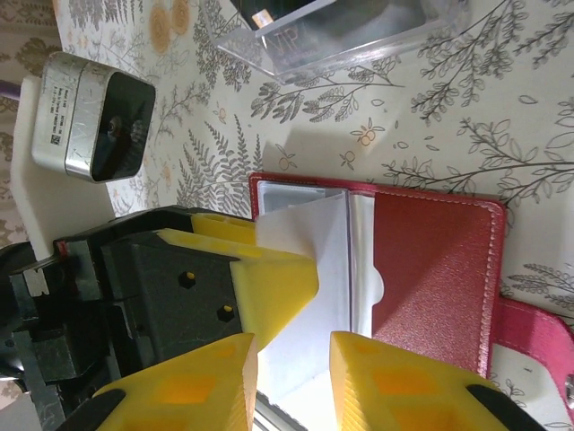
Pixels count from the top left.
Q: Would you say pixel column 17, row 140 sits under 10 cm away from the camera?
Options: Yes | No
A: No
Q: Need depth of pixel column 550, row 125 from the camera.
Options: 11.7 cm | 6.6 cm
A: 11.7 cm
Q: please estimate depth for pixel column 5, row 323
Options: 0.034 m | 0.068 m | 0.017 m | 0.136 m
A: 0.136 m
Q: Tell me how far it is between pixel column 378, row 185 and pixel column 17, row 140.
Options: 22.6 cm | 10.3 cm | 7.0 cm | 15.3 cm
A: 15.3 cm
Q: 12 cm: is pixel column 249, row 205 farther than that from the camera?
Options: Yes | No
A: Yes
